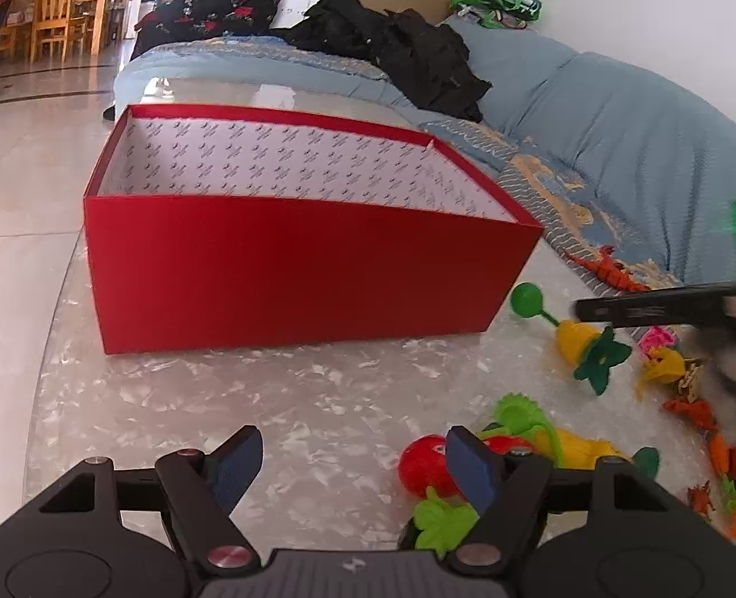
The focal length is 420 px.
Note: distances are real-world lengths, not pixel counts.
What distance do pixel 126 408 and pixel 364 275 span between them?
0.542ft

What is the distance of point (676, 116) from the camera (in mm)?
855

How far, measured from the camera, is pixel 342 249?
0.791 feet

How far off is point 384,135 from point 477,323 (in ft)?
0.672

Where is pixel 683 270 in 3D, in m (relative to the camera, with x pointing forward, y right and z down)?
(0.805, 0.758, -0.084)

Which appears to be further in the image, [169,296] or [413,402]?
[413,402]

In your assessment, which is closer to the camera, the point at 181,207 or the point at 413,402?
the point at 181,207

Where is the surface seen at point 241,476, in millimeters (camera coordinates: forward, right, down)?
(110, -36, 51)

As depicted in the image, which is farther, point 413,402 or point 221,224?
point 413,402

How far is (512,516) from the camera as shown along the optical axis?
6.7 cm

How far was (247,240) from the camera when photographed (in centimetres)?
21.4

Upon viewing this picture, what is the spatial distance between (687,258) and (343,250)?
3.155 ft

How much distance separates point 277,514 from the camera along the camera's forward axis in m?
0.191

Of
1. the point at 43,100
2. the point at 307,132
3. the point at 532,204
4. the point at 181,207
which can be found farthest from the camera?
the point at 43,100

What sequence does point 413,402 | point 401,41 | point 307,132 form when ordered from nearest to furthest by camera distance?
point 413,402
point 307,132
point 401,41

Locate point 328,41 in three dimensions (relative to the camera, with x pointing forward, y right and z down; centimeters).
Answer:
(147.9, -14.8, -105.2)

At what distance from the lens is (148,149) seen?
31.5cm

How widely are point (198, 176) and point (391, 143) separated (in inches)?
7.50

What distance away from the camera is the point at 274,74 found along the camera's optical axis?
3.781 ft

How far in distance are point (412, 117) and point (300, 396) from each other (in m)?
0.931

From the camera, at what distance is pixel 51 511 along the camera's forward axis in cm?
6.1

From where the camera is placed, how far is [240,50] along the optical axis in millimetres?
1154

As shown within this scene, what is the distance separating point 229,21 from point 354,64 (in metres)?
0.590
